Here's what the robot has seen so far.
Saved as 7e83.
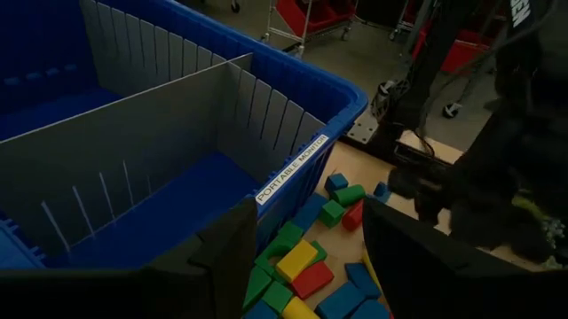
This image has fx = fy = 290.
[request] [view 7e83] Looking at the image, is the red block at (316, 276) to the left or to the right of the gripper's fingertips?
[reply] right
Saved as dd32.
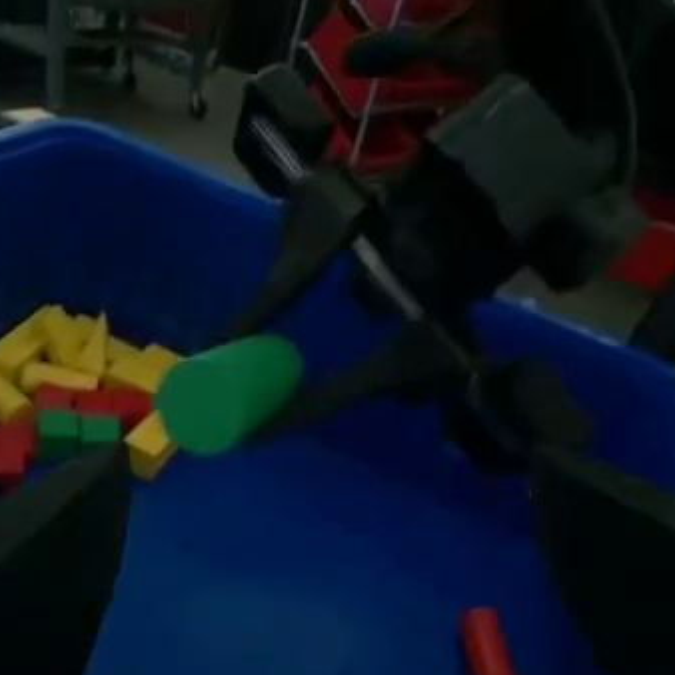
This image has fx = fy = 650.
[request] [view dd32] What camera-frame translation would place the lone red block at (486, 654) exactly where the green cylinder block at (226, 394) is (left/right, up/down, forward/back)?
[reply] left: 0.161 meters, up: 0.194 meters, back: 0.240 meters
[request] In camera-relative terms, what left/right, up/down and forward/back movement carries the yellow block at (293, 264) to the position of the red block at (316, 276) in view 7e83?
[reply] right: 0.032 meters, down: 0.019 meters, forward: 0.007 meters
